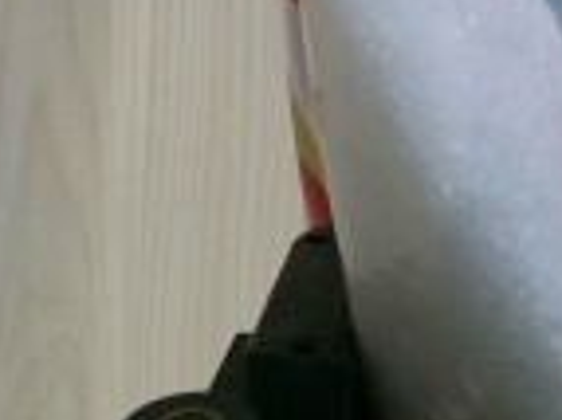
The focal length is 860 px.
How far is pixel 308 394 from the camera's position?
0.076 m

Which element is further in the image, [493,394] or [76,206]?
[76,206]

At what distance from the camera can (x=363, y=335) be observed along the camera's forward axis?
8.0 centimetres

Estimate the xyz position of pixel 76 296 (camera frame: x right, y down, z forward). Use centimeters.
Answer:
(-6.3, 2.8, 28.8)

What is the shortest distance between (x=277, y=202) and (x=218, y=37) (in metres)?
0.085

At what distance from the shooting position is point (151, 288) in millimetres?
320

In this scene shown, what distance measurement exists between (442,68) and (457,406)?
30mm

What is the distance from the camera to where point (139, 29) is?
0.299m

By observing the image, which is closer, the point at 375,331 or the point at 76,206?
the point at 375,331

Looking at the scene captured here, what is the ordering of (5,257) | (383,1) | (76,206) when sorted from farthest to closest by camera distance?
(76,206) > (5,257) > (383,1)

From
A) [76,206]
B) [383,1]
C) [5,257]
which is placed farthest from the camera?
[76,206]

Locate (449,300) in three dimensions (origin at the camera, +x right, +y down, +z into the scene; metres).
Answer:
(0.014, 0.008, 0.071)

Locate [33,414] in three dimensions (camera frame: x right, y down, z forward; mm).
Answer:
(-74, 63, 278)

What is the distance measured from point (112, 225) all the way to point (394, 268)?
0.234m

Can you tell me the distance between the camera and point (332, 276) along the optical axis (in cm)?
9.2

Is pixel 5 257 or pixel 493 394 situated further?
pixel 5 257

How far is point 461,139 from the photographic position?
6.6 cm

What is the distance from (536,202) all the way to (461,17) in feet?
0.050

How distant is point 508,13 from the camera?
0.205 ft

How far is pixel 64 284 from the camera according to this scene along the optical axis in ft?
0.927

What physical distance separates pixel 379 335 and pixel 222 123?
0.275m

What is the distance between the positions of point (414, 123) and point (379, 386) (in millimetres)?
26

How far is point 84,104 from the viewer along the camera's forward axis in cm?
28.2
